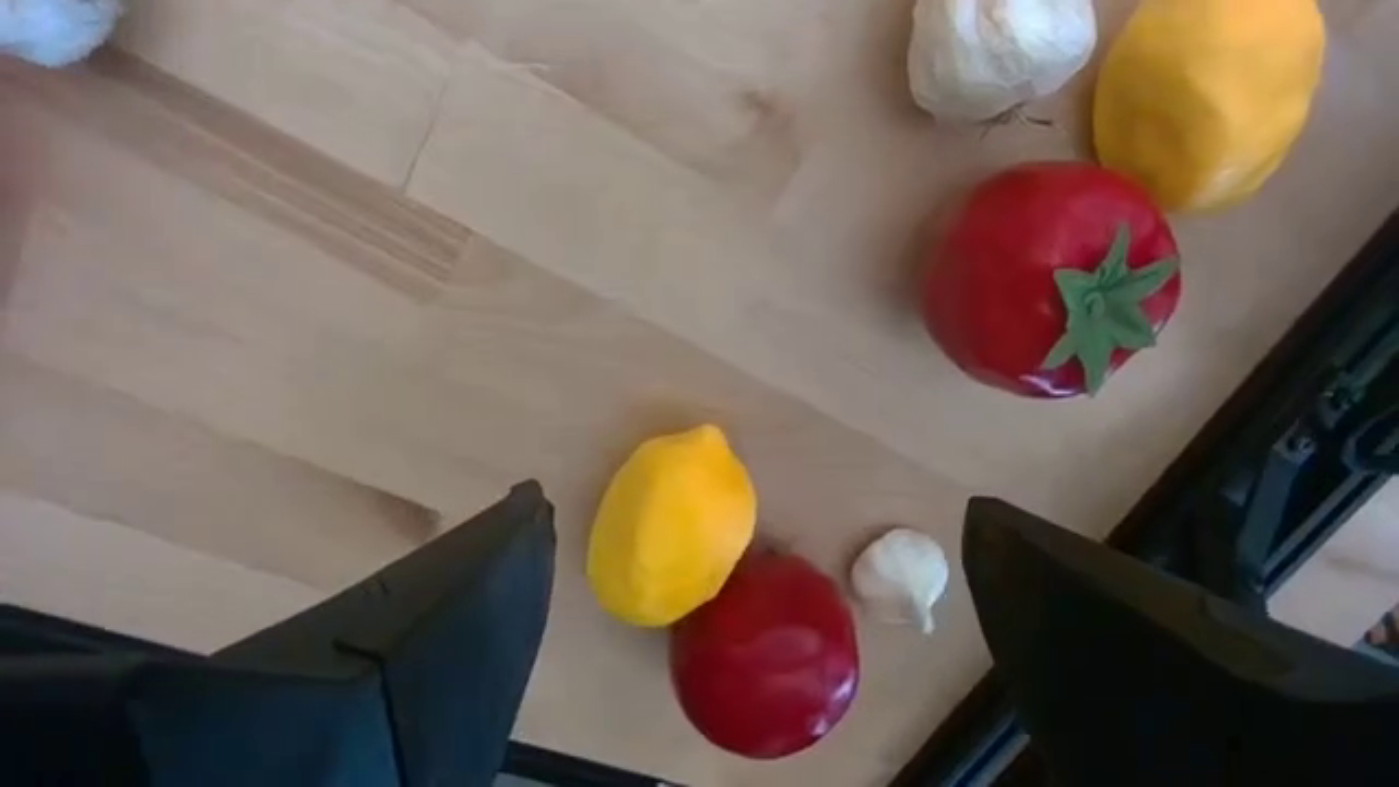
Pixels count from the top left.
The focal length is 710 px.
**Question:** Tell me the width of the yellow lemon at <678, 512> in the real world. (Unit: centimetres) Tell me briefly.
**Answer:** I'd put it at 4.7 cm.

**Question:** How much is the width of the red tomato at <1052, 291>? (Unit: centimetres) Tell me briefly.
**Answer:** My estimate is 6.2 cm.

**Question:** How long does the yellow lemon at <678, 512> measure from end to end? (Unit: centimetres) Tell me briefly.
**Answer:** It's 6.6 cm long.

